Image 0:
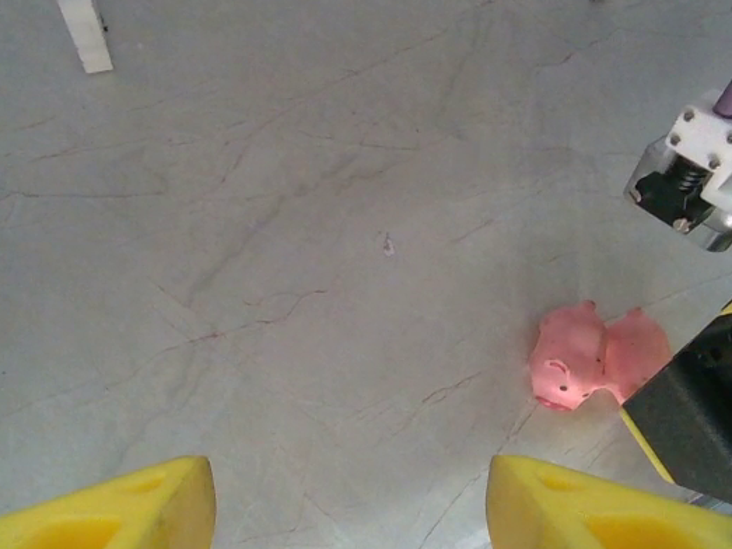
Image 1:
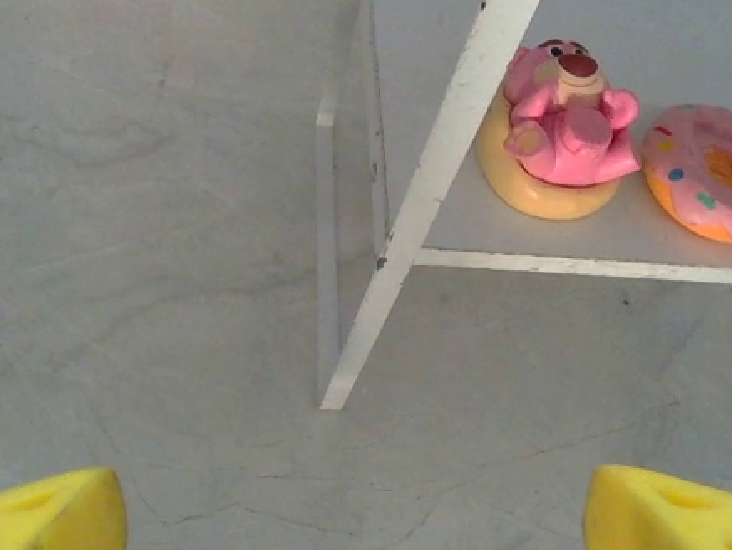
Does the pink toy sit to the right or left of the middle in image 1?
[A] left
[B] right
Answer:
B
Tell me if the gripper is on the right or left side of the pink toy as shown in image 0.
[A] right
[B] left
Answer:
B
